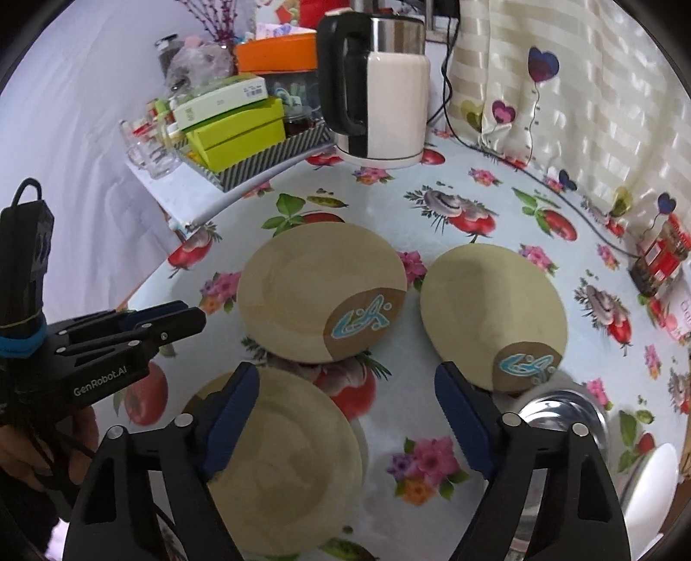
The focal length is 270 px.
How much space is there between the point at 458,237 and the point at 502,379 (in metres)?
0.164

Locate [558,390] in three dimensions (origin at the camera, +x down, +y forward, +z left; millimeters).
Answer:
(70, 135, -153)

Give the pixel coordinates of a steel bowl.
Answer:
(562,410)

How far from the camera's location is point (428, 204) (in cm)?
30.6

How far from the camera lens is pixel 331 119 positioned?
0.873 feet

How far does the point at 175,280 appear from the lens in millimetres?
266

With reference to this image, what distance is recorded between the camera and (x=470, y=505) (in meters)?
0.131

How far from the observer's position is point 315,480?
14.9 cm

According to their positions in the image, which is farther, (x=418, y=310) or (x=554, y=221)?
(x=554, y=221)

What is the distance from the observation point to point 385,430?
0.566 feet

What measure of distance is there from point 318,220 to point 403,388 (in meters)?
0.204

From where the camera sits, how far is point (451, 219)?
0.289 metres

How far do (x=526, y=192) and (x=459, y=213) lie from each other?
16.6 cm

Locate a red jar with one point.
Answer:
(661,255)

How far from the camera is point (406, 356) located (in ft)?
0.667

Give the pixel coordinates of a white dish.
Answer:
(648, 479)

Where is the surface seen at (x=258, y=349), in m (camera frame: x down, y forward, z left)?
(0.048, 0.215, 0.073)

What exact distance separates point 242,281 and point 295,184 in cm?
18.4

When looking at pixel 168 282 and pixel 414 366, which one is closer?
pixel 414 366

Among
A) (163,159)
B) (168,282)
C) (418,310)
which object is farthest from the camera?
(163,159)
